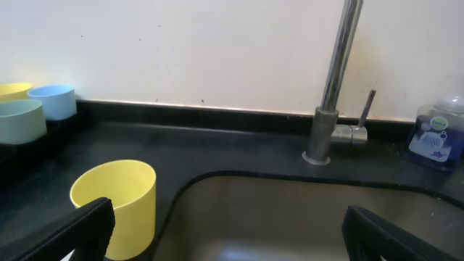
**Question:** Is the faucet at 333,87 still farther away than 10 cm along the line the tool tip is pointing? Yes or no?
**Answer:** Yes.

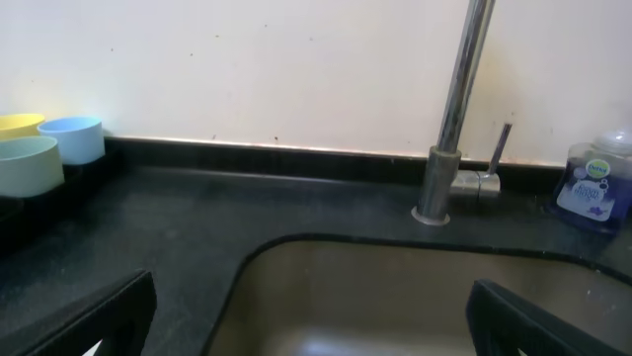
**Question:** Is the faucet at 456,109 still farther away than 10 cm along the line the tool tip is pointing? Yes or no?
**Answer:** Yes.

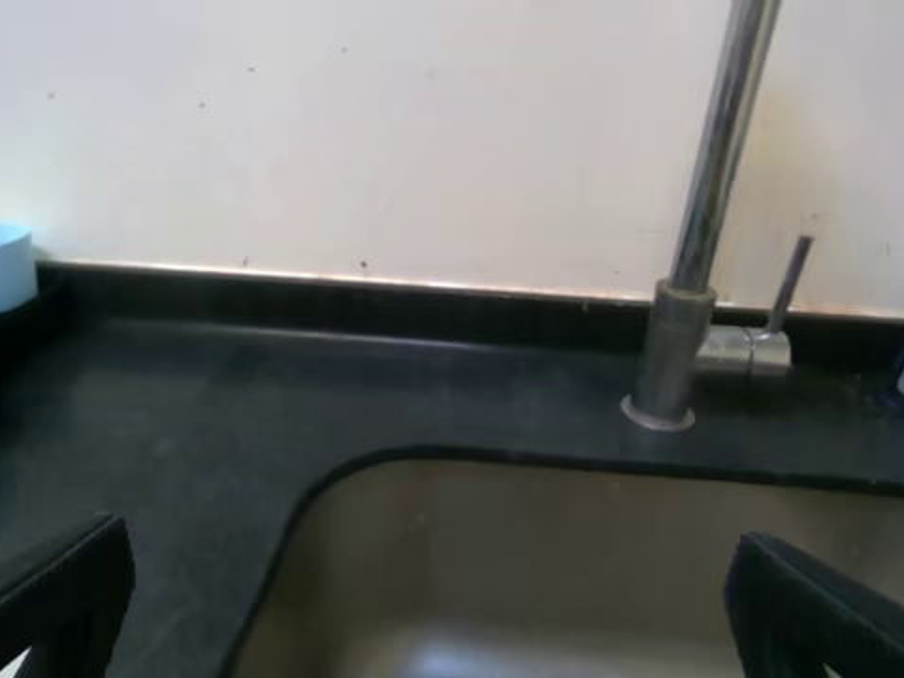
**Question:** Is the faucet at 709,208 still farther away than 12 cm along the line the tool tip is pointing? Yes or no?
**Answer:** Yes.

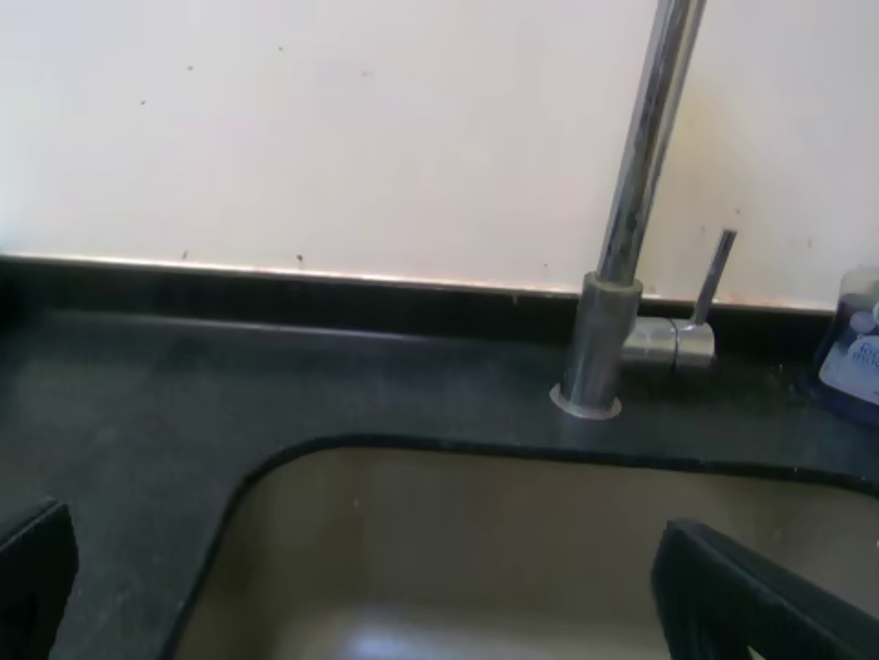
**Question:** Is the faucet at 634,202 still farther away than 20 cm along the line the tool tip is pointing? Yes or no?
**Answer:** Yes.

